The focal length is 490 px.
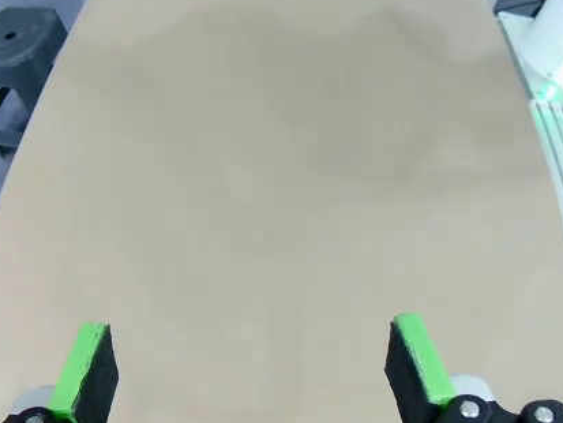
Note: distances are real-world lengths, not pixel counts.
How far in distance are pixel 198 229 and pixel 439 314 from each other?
0.233m

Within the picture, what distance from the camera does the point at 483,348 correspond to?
41.1cm

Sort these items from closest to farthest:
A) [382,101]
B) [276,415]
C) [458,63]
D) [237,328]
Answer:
[276,415] < [237,328] < [382,101] < [458,63]

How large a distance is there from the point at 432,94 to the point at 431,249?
20.8cm

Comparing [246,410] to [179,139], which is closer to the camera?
[246,410]

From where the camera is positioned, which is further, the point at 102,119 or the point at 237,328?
the point at 102,119

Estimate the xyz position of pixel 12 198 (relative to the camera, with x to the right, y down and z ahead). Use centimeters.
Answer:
(-27.3, -1.2, 45.3)

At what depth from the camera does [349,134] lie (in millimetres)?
522

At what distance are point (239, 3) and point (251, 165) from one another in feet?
0.896

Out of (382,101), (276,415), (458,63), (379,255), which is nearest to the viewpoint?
(276,415)

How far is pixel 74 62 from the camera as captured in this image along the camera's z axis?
556 millimetres

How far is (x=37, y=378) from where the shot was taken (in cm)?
36.6

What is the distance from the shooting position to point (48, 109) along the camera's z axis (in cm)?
51.4

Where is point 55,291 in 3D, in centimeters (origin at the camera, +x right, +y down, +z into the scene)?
(-20.2, 7.3, 40.8)

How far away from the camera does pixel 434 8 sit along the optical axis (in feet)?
2.163

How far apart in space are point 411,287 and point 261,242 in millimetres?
143

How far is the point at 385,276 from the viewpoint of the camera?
44.1 centimetres

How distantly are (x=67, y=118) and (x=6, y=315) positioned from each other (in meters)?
0.233

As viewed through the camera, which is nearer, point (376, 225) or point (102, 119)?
point (376, 225)

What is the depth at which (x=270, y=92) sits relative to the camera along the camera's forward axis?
1.791 ft

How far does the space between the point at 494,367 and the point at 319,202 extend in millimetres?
227

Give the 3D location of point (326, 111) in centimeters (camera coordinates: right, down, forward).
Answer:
(5.0, -11.0, 53.6)

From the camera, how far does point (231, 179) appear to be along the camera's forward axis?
0.481 meters
